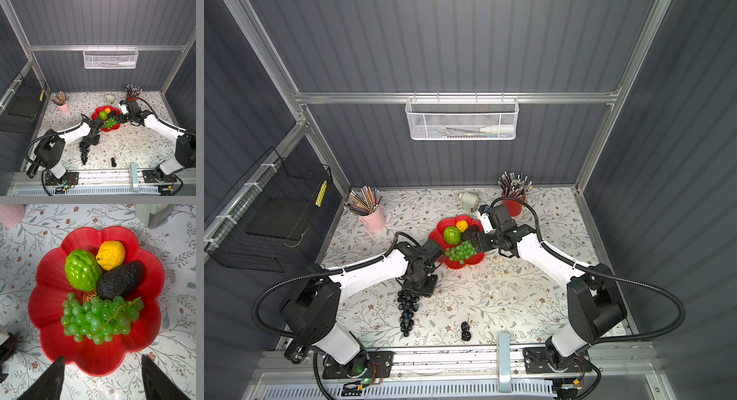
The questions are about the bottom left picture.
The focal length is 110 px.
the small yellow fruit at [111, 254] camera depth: 19 cm
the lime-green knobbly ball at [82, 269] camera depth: 19 cm
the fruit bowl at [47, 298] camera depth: 24 cm
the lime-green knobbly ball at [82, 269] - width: 6 cm
